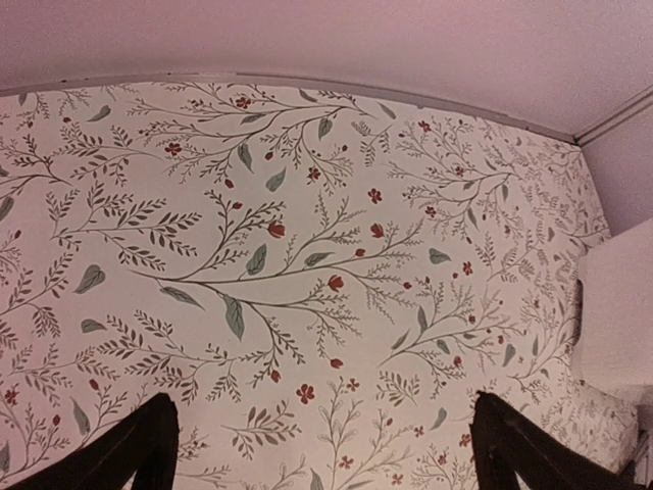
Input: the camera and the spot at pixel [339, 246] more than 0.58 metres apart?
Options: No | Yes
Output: No
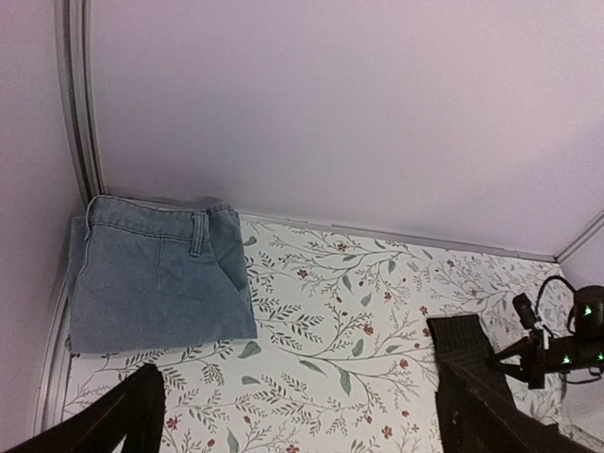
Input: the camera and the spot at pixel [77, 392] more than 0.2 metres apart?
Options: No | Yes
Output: Yes
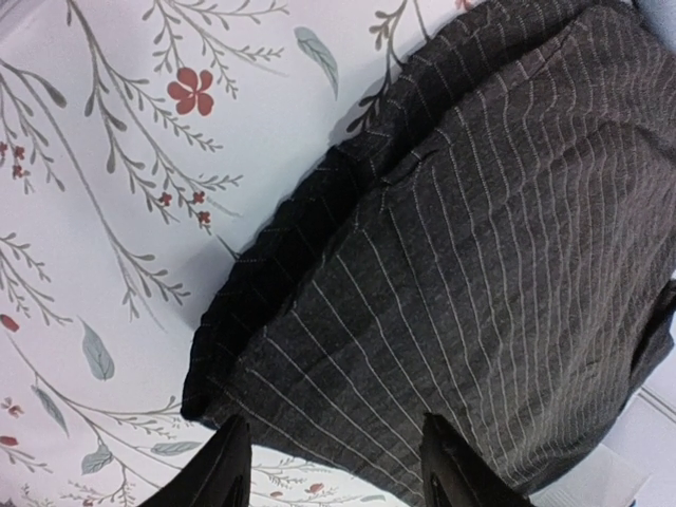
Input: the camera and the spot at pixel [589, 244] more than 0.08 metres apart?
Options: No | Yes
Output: Yes
